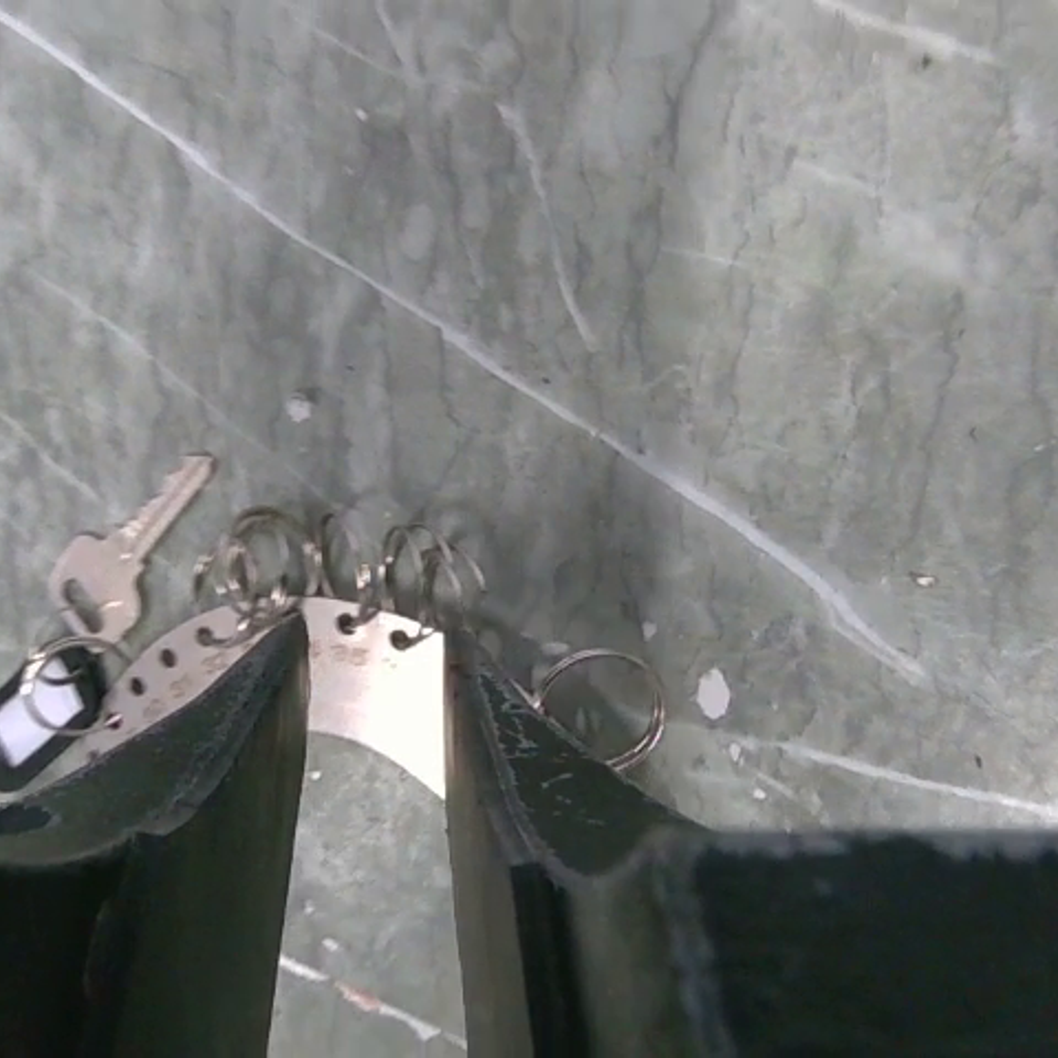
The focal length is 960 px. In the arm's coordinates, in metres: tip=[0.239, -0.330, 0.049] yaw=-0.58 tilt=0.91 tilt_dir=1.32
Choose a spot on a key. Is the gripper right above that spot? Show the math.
Key: pixel (100, 563)
Where the gripper would land: (451, 620)
Offset right in the picture ≈ -0.083 m
Offset up in the picture ≈ 0.008 m
Picture right, in the arm's axes = (cos(yaw), sin(yaw)) = (cos(-0.58), sin(-0.58)) = (0.836, -0.548)
Picture up, in the arm's axes = (-sin(yaw), cos(yaw)) = (0.548, 0.836)
Move = offset right × picture right + offset up × picture up = -0.083 × (0.836, -0.548) + 0.008 × (0.548, 0.836) = (-0.065, 0.052) m
Target = tip + move = (0.239, -0.330) + (-0.065, 0.052) = (0.174, -0.278) m
Length of the move = √((-0.065)² + 0.052²) = 0.083 m
Lined up (within 0.02 m)? 0.083 ≥ 0.02, so no
